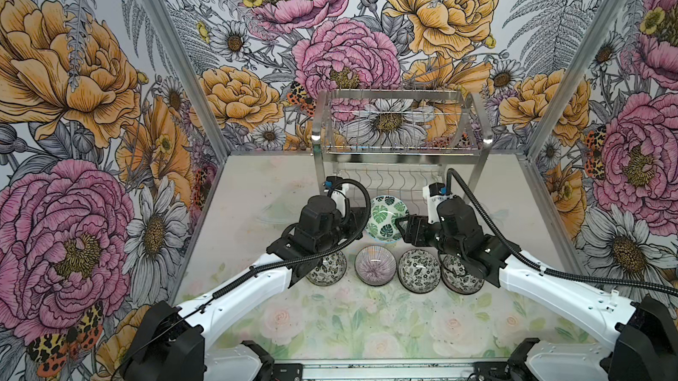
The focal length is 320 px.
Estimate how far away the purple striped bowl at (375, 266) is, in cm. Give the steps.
Endpoints: (360, 280), (390, 251)
Real size ~ 11.3 cm
Size in the image = sqrt((390 - 360)**2 + (280 - 251)**2) = 42 px
Distance = focal length * real size / size in the image = 320 * 11.3 / 42 = 86.1 cm
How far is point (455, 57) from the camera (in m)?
0.986
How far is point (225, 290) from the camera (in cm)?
48.7
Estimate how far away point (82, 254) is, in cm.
63.8
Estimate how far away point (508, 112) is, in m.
1.150
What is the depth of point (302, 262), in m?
0.591
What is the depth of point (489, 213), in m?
1.065
